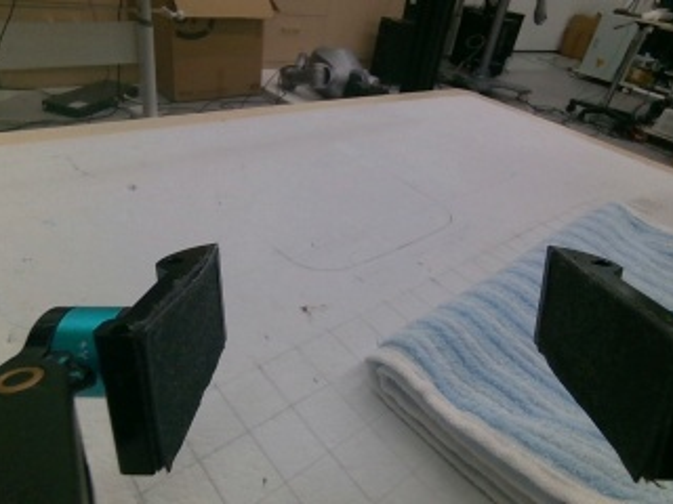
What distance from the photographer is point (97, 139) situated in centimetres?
34.9

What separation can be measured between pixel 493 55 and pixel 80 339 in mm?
3729

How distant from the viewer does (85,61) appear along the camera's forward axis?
155.2cm

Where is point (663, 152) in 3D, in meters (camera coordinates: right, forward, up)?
(2.137, 2.959, 0.653)

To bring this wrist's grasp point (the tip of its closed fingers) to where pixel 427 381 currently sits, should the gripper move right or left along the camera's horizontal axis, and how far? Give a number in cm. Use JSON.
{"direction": "right", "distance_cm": 2.7}

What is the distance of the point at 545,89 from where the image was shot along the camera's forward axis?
11.515 feet

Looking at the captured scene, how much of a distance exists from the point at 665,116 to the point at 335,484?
3793 mm

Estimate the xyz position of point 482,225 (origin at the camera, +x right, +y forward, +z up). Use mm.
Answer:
(108, 337, 19)

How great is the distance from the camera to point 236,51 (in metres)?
2.18

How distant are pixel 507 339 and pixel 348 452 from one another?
0.11 m

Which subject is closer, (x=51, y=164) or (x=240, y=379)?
(x=240, y=379)

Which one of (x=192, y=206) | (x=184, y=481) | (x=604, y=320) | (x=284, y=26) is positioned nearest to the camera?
(x=604, y=320)

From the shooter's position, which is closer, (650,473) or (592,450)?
(650,473)

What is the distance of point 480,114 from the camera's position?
625mm

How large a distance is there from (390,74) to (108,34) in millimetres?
1598

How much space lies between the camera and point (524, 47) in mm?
3938

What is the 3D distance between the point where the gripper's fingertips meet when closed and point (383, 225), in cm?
20.1

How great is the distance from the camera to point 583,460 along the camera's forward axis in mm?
175

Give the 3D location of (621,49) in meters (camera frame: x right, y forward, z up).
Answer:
(2.277, 3.613, 1.623)

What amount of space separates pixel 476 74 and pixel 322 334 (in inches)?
137.62

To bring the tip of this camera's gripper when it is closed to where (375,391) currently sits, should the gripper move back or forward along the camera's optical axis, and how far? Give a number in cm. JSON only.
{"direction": "forward", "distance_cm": 7.6}

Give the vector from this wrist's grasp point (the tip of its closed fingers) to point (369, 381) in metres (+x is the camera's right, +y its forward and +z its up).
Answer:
(0.004, 0.081, -0.049)

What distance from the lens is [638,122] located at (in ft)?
10.40

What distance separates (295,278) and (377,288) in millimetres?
45

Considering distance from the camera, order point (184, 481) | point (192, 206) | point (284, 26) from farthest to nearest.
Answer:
point (284, 26) > point (192, 206) > point (184, 481)

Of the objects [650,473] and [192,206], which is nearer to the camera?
[650,473]

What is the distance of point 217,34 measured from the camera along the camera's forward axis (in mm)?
2088
